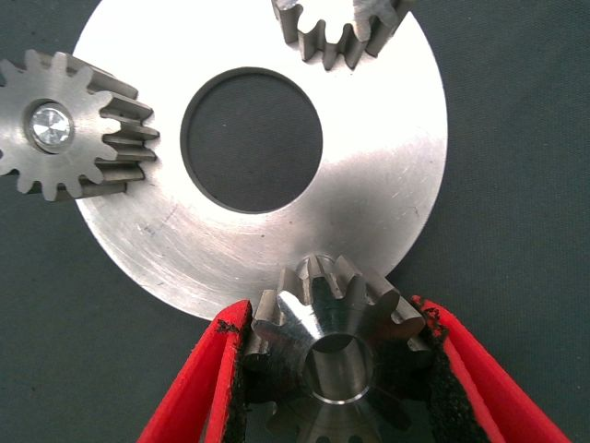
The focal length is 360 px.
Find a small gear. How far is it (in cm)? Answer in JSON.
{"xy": [75, 136], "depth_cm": 9.9}
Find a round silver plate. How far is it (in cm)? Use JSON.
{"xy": [204, 256], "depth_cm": 13.1}
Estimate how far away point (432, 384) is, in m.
0.076
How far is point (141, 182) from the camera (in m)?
0.127
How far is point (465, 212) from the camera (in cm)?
13.3
